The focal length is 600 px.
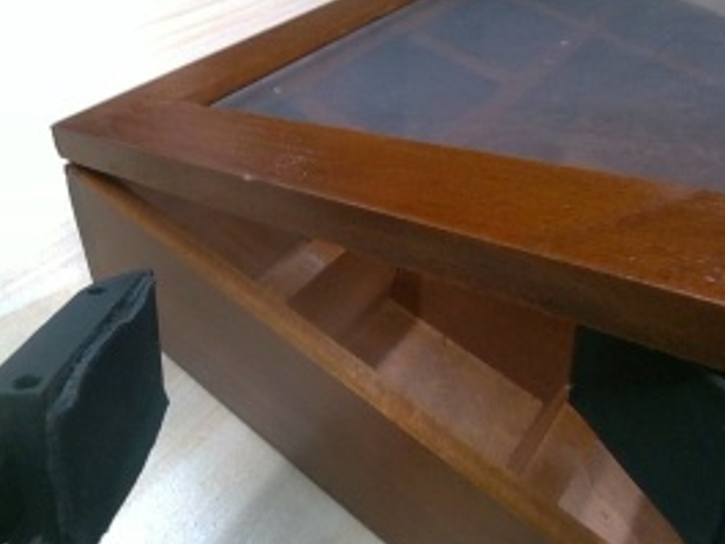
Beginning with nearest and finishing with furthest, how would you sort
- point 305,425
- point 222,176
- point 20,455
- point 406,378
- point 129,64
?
1. point 20,455
2. point 222,176
3. point 305,425
4. point 406,378
5. point 129,64

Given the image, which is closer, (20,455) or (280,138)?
(20,455)

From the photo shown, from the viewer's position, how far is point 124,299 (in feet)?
0.269

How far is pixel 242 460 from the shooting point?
155 mm

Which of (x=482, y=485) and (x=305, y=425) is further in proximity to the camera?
(x=305, y=425)

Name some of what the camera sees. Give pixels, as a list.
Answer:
- glass-paned lid (605,116)

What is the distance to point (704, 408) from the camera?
67 mm

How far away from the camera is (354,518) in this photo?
0.150m

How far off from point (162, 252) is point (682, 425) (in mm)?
107

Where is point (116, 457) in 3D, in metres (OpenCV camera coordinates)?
(-0.032, 0.024, 0.075)

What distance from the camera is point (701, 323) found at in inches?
2.57

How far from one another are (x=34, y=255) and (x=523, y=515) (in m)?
0.165

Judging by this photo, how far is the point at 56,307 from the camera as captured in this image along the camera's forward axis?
17.5 cm

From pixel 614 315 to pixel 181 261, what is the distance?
93 millimetres

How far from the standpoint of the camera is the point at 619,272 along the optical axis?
6.9 cm

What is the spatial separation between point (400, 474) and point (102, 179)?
3.82 inches

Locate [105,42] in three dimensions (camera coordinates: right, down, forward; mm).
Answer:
(-125, -112, 277)

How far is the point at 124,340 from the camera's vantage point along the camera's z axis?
78 millimetres
